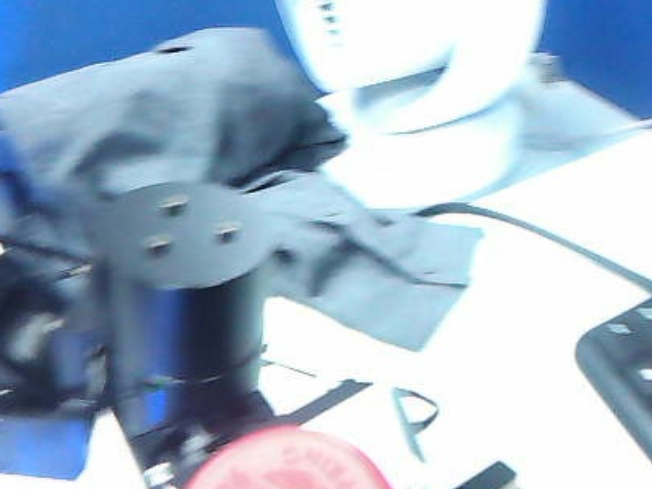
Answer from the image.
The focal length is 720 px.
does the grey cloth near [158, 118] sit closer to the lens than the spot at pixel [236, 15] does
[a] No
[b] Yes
b
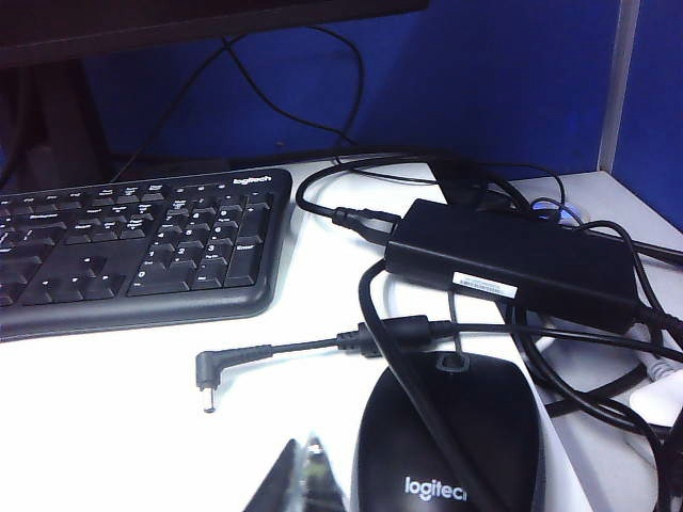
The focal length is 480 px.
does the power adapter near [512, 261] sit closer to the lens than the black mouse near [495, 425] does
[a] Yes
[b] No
b
